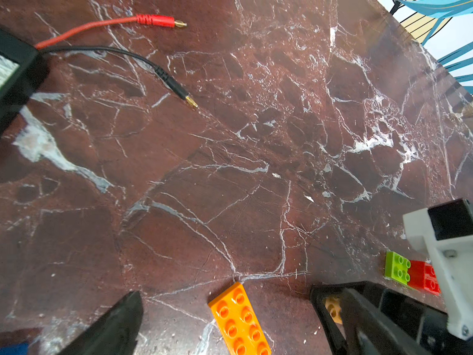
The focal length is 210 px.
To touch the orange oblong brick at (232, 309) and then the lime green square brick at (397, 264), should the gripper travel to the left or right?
right
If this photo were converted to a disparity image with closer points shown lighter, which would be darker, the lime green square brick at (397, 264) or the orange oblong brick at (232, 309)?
the lime green square brick
